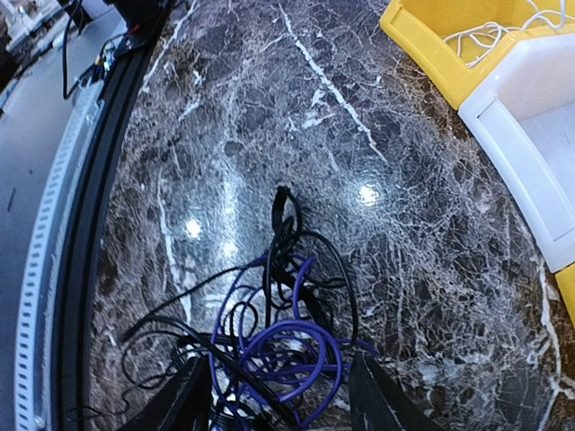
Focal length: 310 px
Operator: Along the gripper's axis, how far is the yellow bin @ x=418, y=24 ahead of the jaws? I need it in cm.
Robot: 18.0 cm
Operator: Along the gripper's axis, how far is the white bin @ x=519, y=111 ahead of the jaws? I need it in cm.
Robot: 12.5 cm
Operator: Work out how far left or right the white bin @ x=519, y=111 is from the claw. I need it in cm.
Robot: 17.6 cm to the right
Operator: sideways + vertical offset from gripper axis to the yellow bin @ x=418, y=24
I need it in cm.
Robot: 11.0 cm to the right, 14.1 cm up
